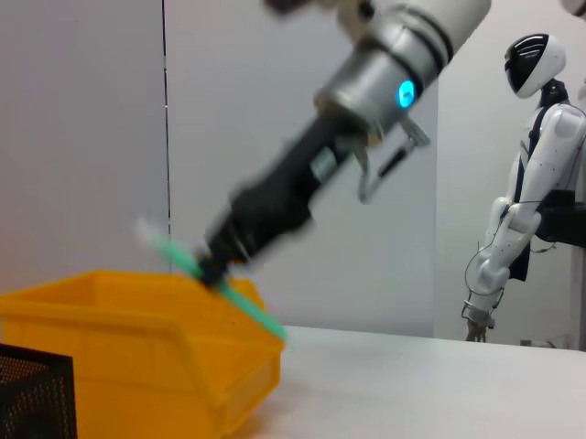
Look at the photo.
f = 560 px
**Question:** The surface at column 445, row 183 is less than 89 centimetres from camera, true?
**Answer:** Nope

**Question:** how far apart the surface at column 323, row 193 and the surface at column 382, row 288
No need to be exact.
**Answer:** 16 centimetres

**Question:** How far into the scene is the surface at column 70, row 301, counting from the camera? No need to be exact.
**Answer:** 56 centimetres

